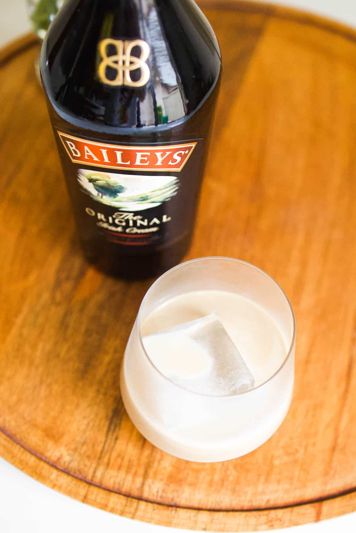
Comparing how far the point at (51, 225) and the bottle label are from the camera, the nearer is the bottle label.
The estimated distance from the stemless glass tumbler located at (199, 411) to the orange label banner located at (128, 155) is 0.133 meters.
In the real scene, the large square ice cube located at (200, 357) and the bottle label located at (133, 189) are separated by 0.096 meters, point to point.
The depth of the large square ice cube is 0.399 meters.
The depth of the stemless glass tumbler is 0.371 meters.
